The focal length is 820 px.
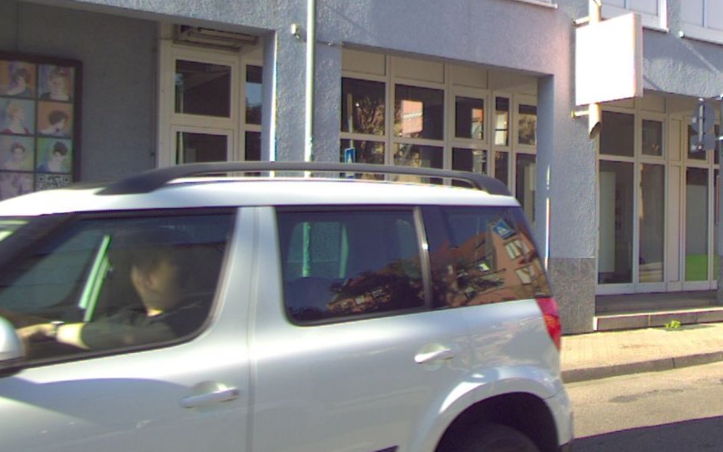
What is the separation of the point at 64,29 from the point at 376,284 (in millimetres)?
7512

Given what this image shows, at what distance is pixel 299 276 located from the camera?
3015mm

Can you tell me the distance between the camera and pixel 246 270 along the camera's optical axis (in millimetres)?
2940

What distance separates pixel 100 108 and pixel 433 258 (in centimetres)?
720

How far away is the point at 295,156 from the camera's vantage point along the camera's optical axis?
893 cm

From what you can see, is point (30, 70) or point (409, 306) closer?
point (409, 306)

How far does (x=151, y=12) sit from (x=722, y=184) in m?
9.30

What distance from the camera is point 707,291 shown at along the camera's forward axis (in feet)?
46.2

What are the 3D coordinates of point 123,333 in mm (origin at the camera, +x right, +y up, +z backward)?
(-693, -303, -2482)

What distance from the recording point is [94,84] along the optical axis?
9567 mm

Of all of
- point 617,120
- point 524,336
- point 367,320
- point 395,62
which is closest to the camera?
point 367,320

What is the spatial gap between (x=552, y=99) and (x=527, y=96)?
180 centimetres

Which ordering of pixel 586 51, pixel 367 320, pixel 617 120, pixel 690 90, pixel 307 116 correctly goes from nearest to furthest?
pixel 367 320
pixel 307 116
pixel 586 51
pixel 690 90
pixel 617 120

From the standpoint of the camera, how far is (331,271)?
124 inches

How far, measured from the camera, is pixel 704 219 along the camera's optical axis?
14.8 metres

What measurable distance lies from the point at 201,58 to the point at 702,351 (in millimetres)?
6894

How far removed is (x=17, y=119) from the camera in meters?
9.08

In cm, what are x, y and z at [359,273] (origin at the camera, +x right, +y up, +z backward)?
(-1, -17, -308)

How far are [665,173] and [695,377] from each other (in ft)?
21.3

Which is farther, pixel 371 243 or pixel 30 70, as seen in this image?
pixel 30 70

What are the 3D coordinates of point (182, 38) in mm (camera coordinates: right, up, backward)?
(-1968, 1990, -9255)

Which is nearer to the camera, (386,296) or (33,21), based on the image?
(386,296)

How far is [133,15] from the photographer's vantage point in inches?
318
